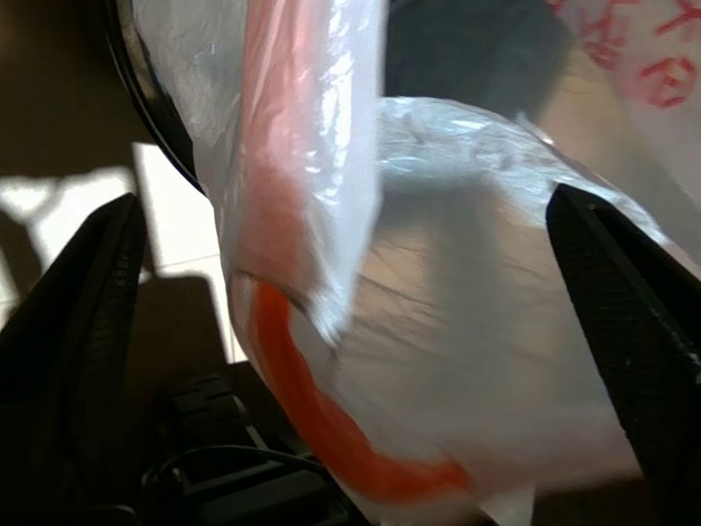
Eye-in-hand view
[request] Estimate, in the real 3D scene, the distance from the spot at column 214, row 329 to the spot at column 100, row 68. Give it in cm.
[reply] 26.7
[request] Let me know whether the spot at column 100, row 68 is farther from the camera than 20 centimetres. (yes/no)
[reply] Yes
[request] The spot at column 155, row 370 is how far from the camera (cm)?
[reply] 57.7
